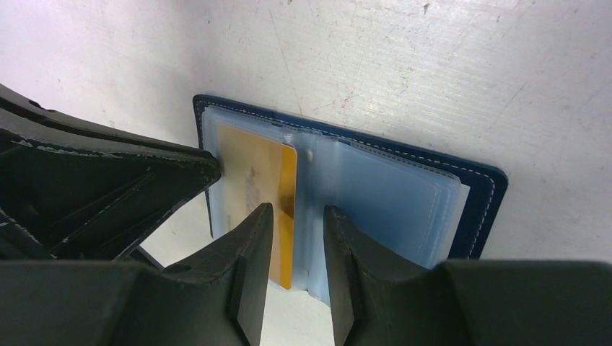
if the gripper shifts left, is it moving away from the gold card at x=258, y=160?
No
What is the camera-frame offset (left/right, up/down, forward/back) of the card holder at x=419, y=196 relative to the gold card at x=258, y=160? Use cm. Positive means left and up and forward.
-6.9, -1.6, -3.9
